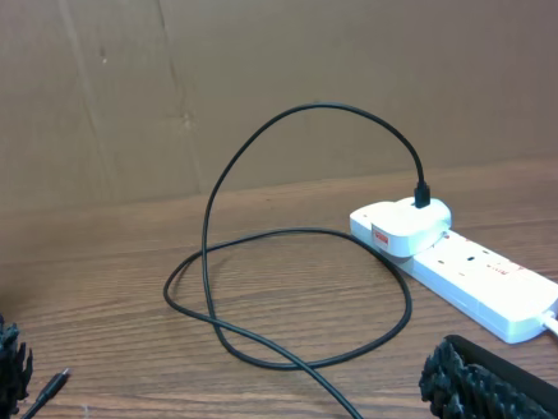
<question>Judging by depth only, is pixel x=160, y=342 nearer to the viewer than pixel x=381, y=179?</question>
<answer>yes</answer>
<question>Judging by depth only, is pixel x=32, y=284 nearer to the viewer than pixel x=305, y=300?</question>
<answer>no</answer>
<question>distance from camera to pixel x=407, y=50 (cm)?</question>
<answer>56.1 cm</answer>
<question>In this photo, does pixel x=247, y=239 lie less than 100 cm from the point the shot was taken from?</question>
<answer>yes</answer>
